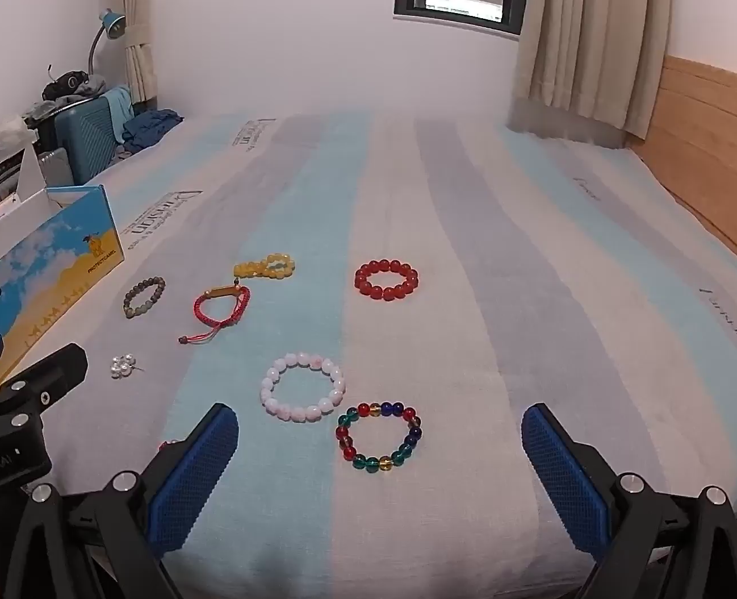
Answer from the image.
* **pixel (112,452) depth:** 8.3in
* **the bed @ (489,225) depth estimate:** 22.0in
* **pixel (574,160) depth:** 38.9in
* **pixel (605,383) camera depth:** 11.5in
